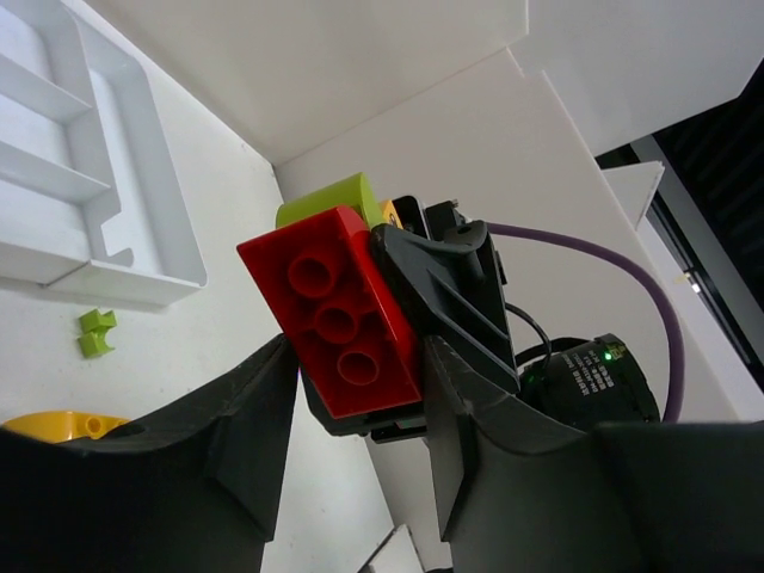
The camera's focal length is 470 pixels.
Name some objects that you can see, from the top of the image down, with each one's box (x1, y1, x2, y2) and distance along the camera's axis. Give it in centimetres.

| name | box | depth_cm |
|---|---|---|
| white compartment tray | [0, 0, 207, 304] | 37.2 |
| small green plastic piece | [276, 173, 387, 228] | 14.5 |
| small green plastic piece | [78, 309, 117, 358] | 33.2 |

